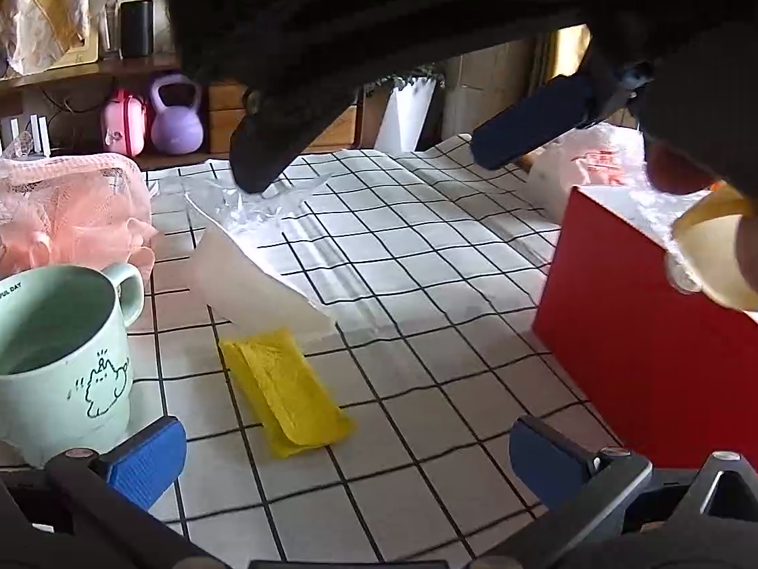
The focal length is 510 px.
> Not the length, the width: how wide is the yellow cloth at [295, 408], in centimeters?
3.6 cm
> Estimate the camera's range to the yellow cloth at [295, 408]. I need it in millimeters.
237 mm
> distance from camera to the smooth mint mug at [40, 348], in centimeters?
22.8 cm
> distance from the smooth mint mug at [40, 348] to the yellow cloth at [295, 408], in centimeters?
13.8 cm
